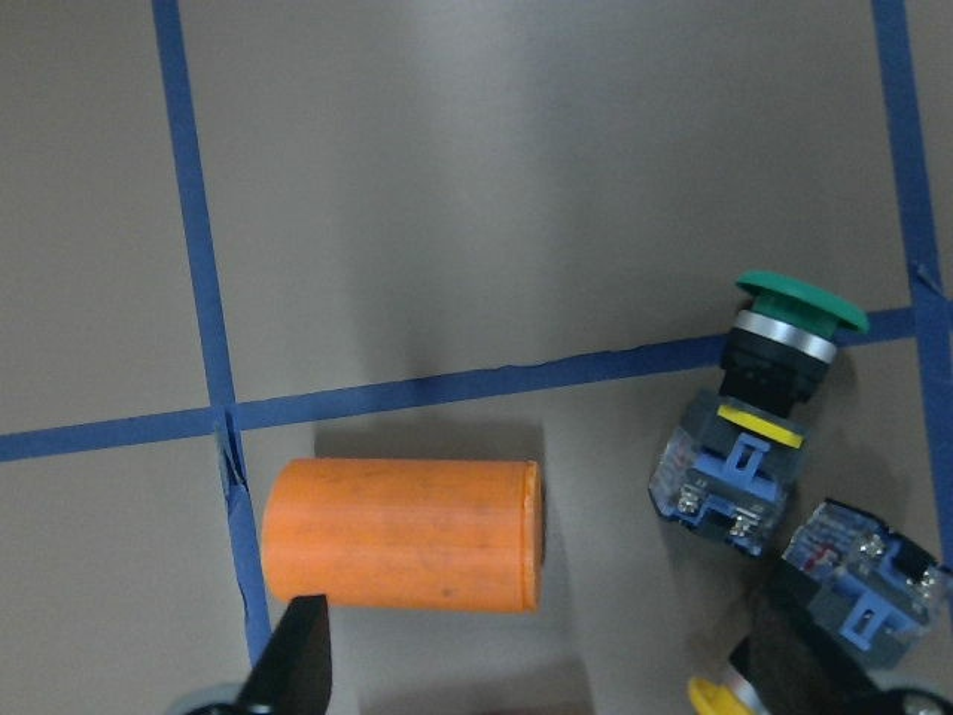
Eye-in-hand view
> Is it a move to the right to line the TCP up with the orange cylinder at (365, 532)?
no
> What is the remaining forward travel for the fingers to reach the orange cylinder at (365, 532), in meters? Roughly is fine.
0.04
